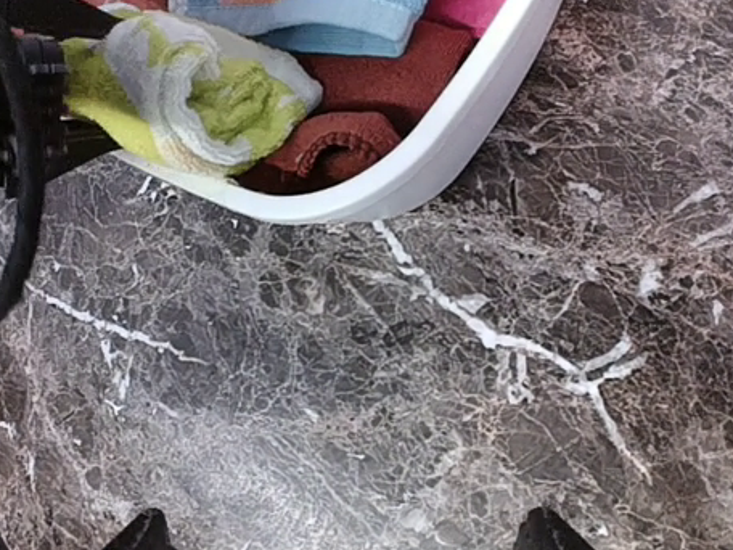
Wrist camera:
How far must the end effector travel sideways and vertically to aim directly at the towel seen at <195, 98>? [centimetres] left by 5, up by 6
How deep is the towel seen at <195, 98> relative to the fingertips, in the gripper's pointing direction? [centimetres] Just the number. 12
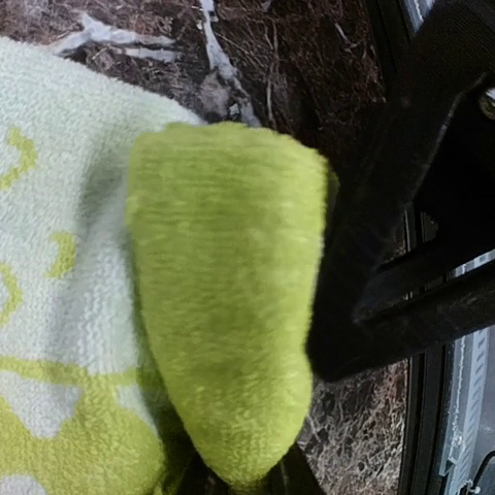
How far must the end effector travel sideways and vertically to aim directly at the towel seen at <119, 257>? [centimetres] left by 3, up by 6
